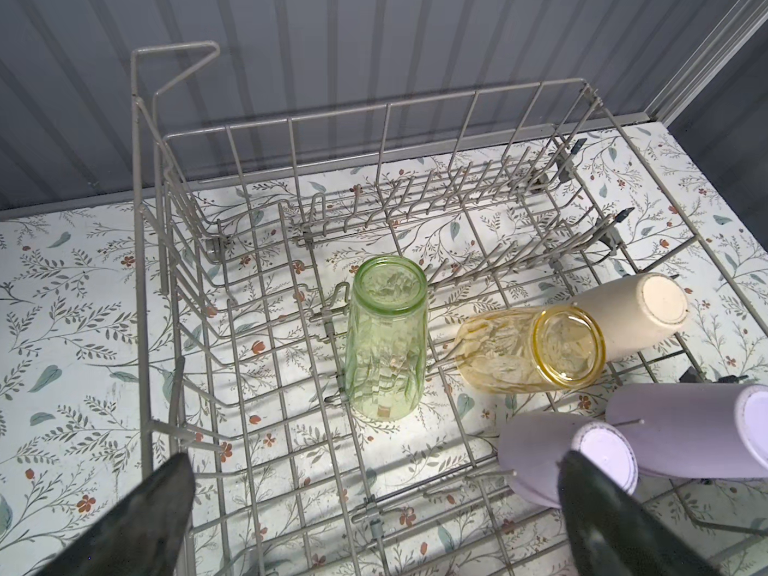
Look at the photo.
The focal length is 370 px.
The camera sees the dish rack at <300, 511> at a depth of 36.1 centimetres.
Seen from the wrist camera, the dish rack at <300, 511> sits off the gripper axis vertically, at 27.8 centimetres down.
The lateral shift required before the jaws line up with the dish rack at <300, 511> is 7.1 centimetres left.
